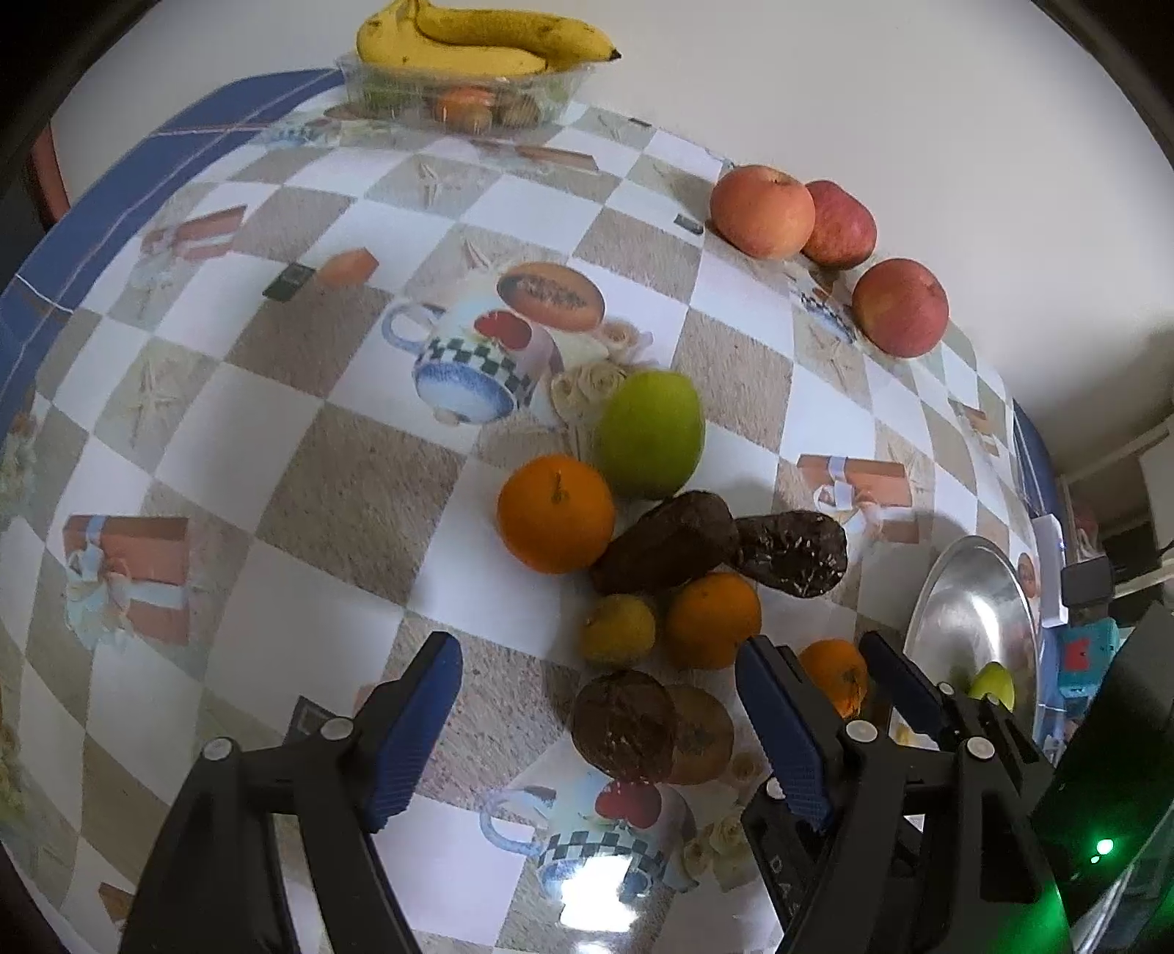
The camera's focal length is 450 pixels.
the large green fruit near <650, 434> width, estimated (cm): 4.1
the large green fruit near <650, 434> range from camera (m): 0.154
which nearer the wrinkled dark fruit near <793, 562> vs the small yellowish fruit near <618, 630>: small yellowish fruit
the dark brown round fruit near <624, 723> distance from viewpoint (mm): 125
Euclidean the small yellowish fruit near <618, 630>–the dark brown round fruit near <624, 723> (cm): 3.1
